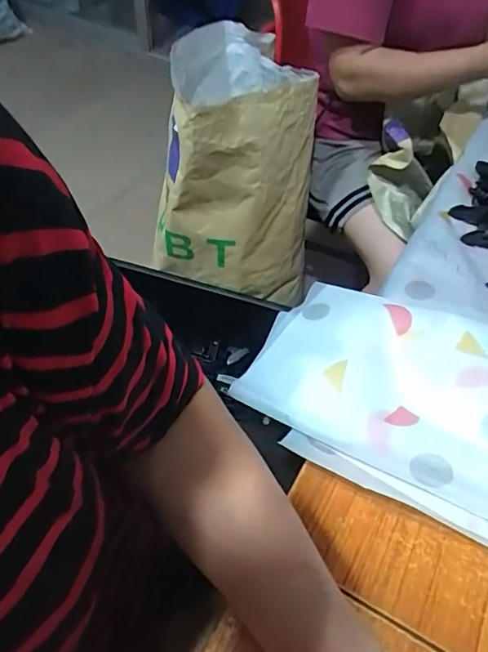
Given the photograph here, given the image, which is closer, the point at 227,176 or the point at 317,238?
the point at 227,176

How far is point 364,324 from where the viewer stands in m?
0.485

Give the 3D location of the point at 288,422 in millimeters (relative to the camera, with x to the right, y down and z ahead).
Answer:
(39, 84, 441)

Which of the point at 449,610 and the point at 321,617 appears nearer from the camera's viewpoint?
the point at 321,617

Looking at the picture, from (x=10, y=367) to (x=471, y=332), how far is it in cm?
39.4

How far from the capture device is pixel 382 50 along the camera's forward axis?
74.7cm

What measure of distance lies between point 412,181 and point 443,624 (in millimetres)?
689

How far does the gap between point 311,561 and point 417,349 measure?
0.802 feet

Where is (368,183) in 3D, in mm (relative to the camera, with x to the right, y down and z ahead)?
(210, -241, 853)

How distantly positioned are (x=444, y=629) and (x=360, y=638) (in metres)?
0.134

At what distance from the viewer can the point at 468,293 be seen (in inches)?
22.08

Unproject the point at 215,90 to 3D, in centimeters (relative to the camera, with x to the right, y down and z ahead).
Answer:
(-5.9, -47.9, 102.7)

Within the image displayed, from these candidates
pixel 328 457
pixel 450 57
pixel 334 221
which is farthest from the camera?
pixel 334 221

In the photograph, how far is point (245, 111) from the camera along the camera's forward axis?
70.7cm

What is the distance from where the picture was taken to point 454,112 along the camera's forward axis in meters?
0.830

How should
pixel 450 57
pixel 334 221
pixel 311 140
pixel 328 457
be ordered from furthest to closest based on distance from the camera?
pixel 334 221 → pixel 311 140 → pixel 450 57 → pixel 328 457

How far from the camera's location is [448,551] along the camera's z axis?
38.6cm

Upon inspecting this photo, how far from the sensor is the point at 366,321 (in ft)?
1.601

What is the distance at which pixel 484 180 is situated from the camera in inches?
26.41

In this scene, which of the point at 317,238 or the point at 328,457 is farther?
the point at 317,238

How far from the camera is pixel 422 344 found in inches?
18.42

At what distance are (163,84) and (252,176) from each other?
1.526 meters

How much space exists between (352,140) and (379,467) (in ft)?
2.191
